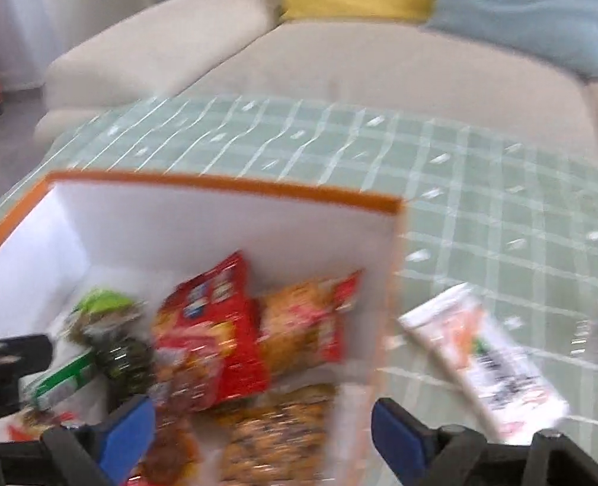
### Checking: how far is the spot at pixel (191, 178) from my camera right now? Measure in m. Leave out the unit.
0.307

### Of the spot at pixel (364, 162) and the spot at pixel (112, 384), which one is farther from the camera?
spot at pixel (364, 162)

### The spot at pixel (378, 137) and the spot at pixel (79, 211): which one is nearer to the camera?
spot at pixel (79, 211)

### Checking: how far is the spot at pixel (308, 133) from my camera right now? Measure in m. Leave out the unit.
0.572

